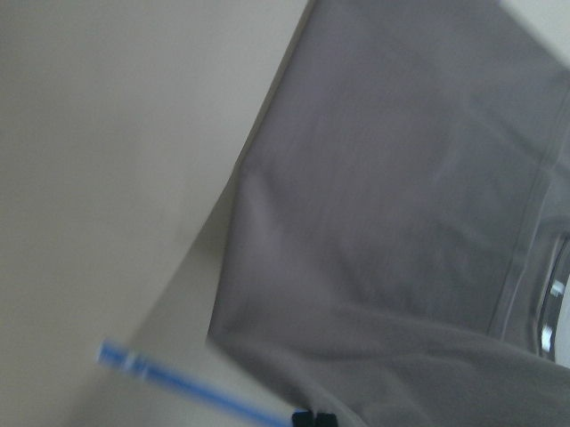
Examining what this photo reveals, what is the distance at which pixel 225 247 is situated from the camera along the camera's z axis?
1.001ft

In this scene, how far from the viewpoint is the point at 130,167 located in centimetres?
28.3

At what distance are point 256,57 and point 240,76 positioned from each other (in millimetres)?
21

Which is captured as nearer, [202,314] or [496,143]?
[202,314]

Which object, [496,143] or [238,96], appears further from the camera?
[496,143]

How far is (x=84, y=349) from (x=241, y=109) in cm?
19.9

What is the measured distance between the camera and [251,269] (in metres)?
0.308

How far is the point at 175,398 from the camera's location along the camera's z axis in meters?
0.294

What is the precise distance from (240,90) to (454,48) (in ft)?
0.708

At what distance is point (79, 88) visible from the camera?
271mm

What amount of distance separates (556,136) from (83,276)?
0.472 meters

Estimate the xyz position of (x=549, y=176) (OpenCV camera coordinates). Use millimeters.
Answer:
(281, -42, 439)

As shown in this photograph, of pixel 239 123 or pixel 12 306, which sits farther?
pixel 239 123

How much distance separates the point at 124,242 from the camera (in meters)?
0.281

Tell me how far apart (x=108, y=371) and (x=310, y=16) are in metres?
0.304

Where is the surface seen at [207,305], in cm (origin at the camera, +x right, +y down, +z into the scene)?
(-5.7, 6.5, 30.2)

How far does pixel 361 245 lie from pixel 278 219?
0.079 metres

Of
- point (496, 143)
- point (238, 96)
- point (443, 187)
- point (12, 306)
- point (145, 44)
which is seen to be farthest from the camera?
point (496, 143)

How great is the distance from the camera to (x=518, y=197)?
1.383 feet

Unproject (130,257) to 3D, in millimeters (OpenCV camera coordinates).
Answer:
(-106, 28, 283)

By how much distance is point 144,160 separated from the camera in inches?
11.26

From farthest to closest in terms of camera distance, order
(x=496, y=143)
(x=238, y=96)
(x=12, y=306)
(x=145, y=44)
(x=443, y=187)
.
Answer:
(x=496, y=143), (x=443, y=187), (x=238, y=96), (x=145, y=44), (x=12, y=306)

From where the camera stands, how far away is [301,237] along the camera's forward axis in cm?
32.9
